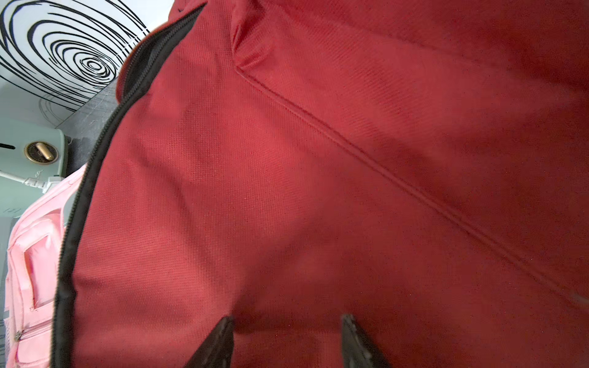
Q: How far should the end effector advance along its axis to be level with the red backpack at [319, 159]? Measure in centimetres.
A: 3 centimetres.
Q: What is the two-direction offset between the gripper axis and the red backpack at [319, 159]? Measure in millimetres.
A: Right: 14 millimetres / up: 52 millimetres.
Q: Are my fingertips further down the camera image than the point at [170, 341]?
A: No.
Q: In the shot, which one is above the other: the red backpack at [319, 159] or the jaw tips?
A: The red backpack at [319, 159].
